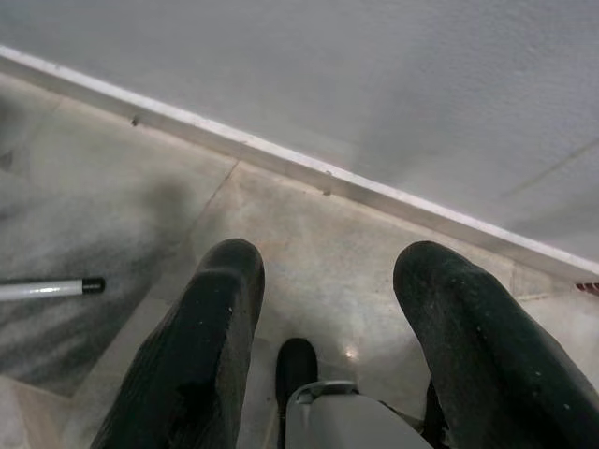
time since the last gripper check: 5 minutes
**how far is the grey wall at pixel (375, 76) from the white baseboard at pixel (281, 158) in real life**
282 millimetres

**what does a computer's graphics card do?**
it handles the work of drawing images and video for the screen.

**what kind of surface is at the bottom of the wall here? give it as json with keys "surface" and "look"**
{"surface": "floor", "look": "pale, smooth tiles"}

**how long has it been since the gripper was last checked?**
5 minutes

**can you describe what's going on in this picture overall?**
the camera looks down past two dark gripper fingers at a pale tiled floor that meets a plain wall with a skirting strip. a pen or marker with a dark end pokes in from the left. a dark rounded thing, maybe the tip of a shoe, shows at the bottom next to a grey piece.

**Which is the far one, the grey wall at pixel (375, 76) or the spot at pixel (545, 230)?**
the spot at pixel (545, 230)

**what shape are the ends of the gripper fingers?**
they're rounded at the tips.

